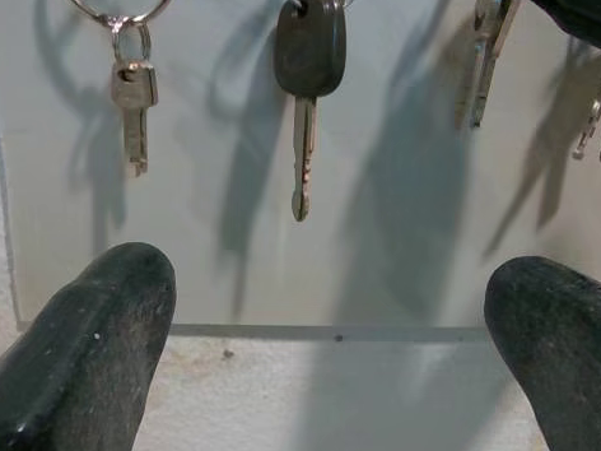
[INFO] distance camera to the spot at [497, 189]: 216 mm
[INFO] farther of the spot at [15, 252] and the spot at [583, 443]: the spot at [15, 252]
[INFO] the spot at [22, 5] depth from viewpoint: 173 mm
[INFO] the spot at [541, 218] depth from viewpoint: 223 mm
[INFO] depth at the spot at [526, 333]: 89 mm
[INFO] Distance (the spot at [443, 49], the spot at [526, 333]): 134 mm
